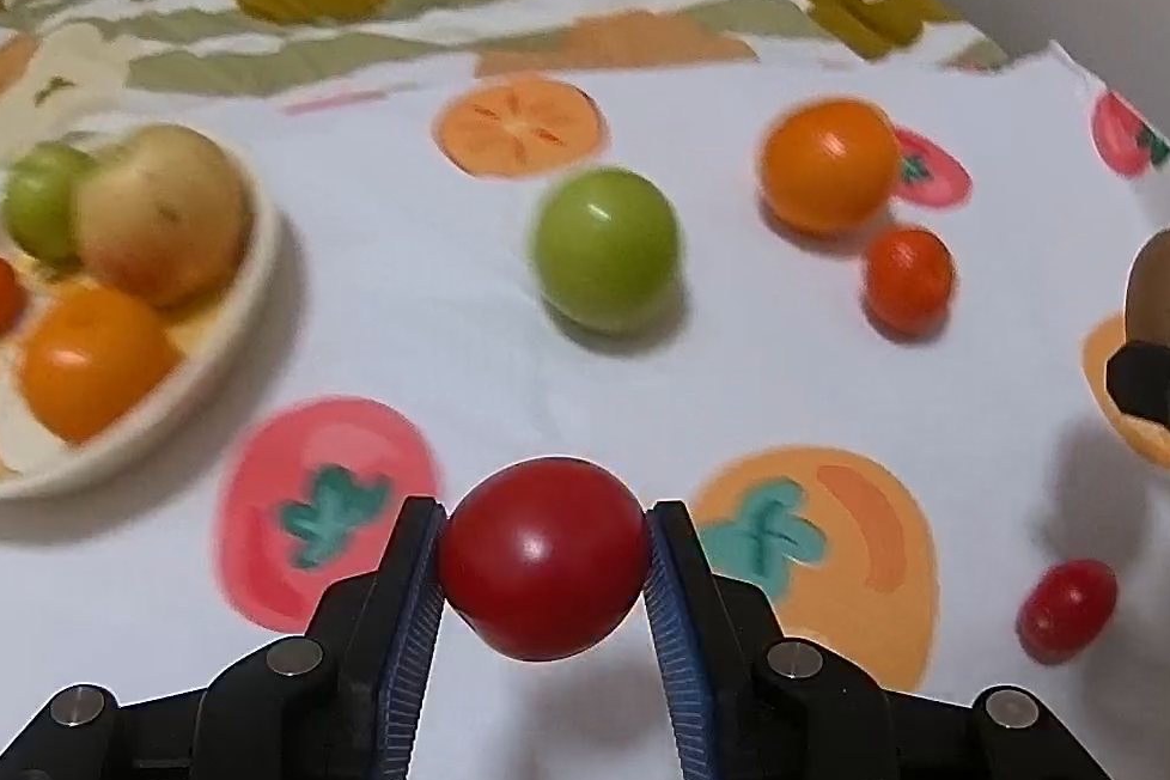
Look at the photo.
A robot computes the horizontal offset from the small red tomato at (x=1066, y=610) to the green apple in image pixels, with x increasing rightward. Is that offset negative or positive?
negative
Which side of the green apple, right or left as the camera sees it, would you poke so that it slides farther from the small red tomato at (x=1066, y=610)?
right
A rangefinder aimed at the small tangerine at (x=907, y=276) accidentally measured the small red tomato at (x=1066, y=610) instead. Is the resulting reading for the small tangerine at (x=907, y=276) too high or too low?
too low
